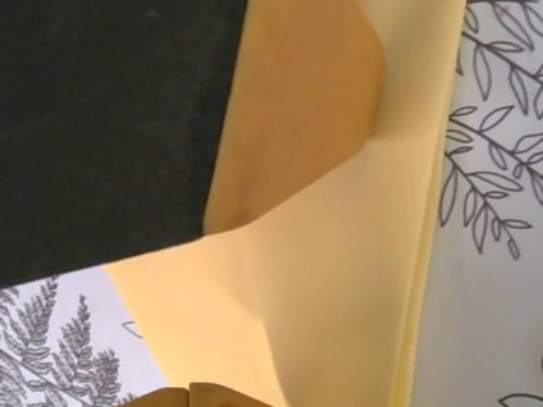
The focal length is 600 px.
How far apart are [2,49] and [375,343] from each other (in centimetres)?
7.5

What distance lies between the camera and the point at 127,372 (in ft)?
0.442

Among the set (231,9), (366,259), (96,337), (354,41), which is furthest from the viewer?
(96,337)

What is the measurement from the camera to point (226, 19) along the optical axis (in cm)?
6.1

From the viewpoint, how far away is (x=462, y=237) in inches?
3.71

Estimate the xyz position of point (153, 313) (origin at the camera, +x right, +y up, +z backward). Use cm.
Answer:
(-2.6, -2.4, -12.8)

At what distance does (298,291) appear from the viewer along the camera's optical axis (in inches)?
4.30

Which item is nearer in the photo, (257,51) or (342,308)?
(257,51)

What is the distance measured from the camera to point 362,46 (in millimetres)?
84

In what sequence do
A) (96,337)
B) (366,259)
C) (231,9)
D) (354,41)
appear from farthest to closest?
(96,337)
(366,259)
(354,41)
(231,9)

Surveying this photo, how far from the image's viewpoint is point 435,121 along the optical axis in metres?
0.094

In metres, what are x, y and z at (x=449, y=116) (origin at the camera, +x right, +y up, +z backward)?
(0.026, 0.013, -0.093)

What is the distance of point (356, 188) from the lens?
4.00 inches

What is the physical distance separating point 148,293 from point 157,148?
0.073 metres

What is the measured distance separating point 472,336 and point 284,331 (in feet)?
0.106

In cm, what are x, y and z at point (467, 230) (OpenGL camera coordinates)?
(2.9, -0.4, -9.4)

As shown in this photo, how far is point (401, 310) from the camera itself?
100 mm

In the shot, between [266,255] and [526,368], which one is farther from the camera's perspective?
[266,255]

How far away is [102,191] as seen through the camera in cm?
6.0

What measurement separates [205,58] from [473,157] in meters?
0.048

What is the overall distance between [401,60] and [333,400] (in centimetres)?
5.8

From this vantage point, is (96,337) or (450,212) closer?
(450,212)
